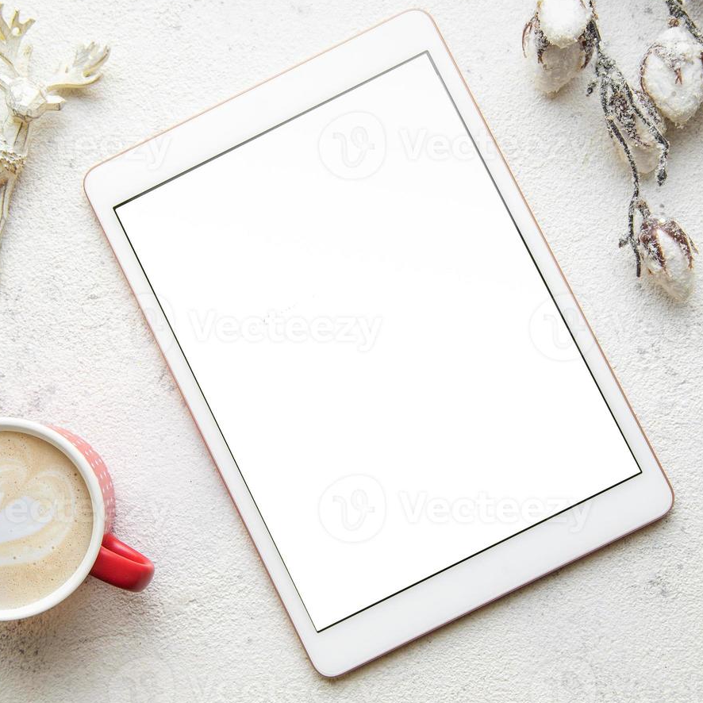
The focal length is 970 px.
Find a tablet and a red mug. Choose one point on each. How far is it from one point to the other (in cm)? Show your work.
Tablet: at (378, 343), depth ≈ 42.8 cm
Red mug: at (102, 510), depth ≈ 39.3 cm
Gap across the image ≈ 13.0 cm
Depth gap = 42.8 - 39.3 = 3.5 cm
Straight-line distance = sqrt(gap across the image^2 + depth gap^2) = sqrt(13.0^2 + 3.5^2) = 13.5 cm
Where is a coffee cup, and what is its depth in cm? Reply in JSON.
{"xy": [12, 520], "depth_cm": 39.2}
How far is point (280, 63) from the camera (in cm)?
44.5
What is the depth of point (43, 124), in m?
0.447
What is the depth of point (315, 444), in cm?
42.5
